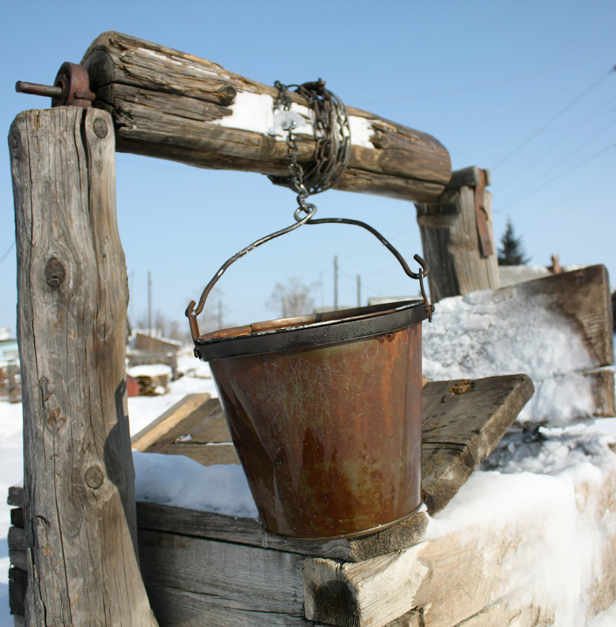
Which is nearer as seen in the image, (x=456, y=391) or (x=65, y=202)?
(x=65, y=202)

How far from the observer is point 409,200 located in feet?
11.3

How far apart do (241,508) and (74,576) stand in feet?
1.72

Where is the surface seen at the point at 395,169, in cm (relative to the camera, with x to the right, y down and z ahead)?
(46, -76, 303)

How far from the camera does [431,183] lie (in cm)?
333

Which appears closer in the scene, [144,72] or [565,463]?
[144,72]

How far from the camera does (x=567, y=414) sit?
2646 millimetres

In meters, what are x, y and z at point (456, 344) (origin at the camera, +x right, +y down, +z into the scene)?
(0.83, 0.17, 3.20)

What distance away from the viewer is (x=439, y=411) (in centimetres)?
242

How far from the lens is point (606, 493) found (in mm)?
2506

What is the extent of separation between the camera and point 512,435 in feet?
10.1

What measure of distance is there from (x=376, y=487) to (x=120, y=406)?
89 centimetres

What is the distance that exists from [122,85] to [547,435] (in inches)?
103

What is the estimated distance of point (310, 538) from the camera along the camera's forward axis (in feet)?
4.83

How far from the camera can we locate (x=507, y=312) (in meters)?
3.08

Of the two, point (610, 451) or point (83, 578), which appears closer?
point (83, 578)

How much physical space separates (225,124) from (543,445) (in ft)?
7.15

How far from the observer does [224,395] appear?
5.01 ft

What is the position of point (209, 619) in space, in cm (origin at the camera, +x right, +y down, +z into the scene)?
(-32, 99, 187)

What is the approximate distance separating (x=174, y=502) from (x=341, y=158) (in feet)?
5.33

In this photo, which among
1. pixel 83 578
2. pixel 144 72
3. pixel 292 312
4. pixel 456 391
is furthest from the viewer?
pixel 292 312

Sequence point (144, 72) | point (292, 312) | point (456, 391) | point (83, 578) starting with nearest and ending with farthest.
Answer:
point (83, 578) → point (144, 72) → point (456, 391) → point (292, 312)

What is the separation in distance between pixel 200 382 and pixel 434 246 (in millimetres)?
12203
